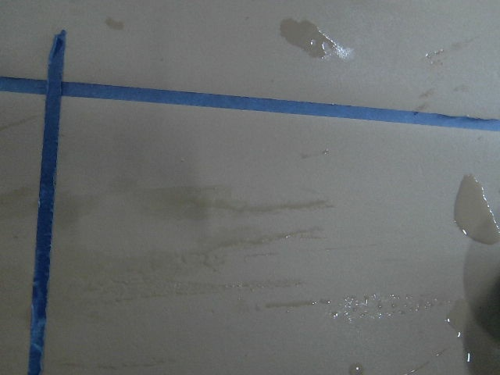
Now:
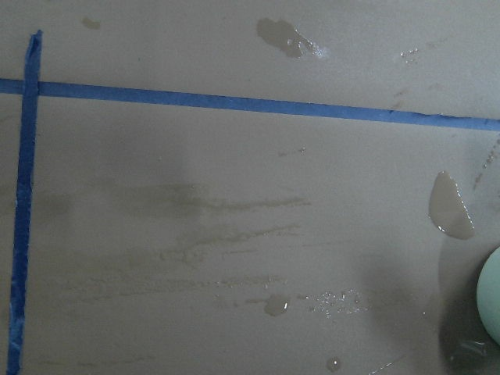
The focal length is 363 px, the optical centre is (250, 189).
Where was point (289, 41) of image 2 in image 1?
[313, 42]
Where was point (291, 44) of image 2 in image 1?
[315, 45]
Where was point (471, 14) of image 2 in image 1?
[497, 14]
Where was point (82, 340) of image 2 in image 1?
[103, 342]
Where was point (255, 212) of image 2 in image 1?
[277, 215]
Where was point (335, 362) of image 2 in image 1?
[357, 368]
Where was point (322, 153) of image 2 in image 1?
[345, 155]
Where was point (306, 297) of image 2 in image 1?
[328, 301]
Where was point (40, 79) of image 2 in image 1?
[63, 79]
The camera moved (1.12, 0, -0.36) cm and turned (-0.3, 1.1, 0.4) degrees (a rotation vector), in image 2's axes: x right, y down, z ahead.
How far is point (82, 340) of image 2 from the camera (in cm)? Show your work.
Match in image 1: (103, 342)
Lens distortion: small
Without the rotation = (103, 342) rotated by (0.3, -1.1, -0.4) degrees = (96, 342)
Disparity in x = 96 − 82 = 14 px
Pixels from centre = 96 − 250 = -154 px
Depth = (focal length × move right − pixels from centre × move ahead) / disparity = (363 × 1.12 − (-154) × (-0.36)) / 14 = (406.56 − 55.44) / 14 = 351.12 / 14 = 25.1 cm
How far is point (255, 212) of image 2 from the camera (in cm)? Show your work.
Match in image 1: (277, 215)
Lens distortion: small
Without the rotation = (277, 215) rotated by (0.3, -1.1, -0.4) degrees = (270, 213)
Disparity in x = 270 − 255 = 15 px
Pixels from centre = 270 − 250 = 20 px
Depth = (focal length × move right − pixels from centre × move ahead) / disparity = (363 × 1.12 − 20 × (-0.36)) / 15 = (406.56 − (-7.2)) / 15 = 413.76 / 15 = 27.6 cm
